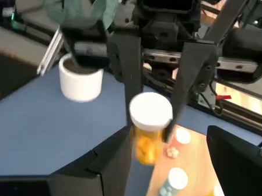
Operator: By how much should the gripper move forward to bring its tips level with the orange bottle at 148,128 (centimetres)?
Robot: 0.6 centimeters
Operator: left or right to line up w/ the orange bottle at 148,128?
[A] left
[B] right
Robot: A
